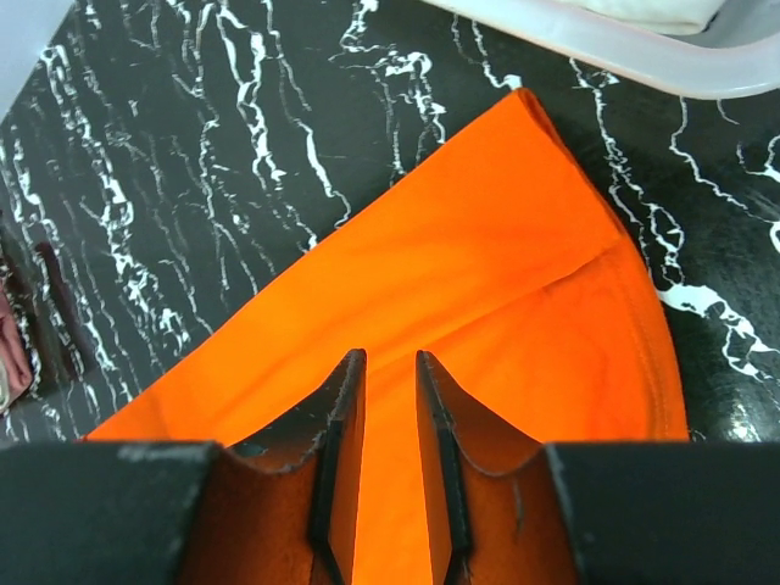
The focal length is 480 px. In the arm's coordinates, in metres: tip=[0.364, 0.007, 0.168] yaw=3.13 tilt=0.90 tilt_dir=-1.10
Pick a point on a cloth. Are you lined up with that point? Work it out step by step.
Cloth: pixel (491, 262)
Where the gripper would land, going straight down: (523, 306)
Error right in the image ≈ -0.018 m
Error up in the image ≈ 0.025 m
Image right, in the arm's axes = (cos(yaw), sin(yaw)) = (cos(3.13), sin(3.13)) = (-1.000, 0.012)
Image up, in the arm's axes = (-sin(yaw), cos(yaw)) = (-0.012, -1.000)
Move = error right · image right + error up · image up = -0.018 · (-1.000, 0.012) + 0.025 · (-0.012, -1.000) = (0.018, -0.025) m
Target = tip + move = (0.364, 0.007) + (0.018, -0.025) = (0.382, -0.018) m
Length of the move = √(0.018² + (-0.025)²) = 0.031 m
Lined up (within 0.02 m)? 0.031 ≥ 0.02, so no
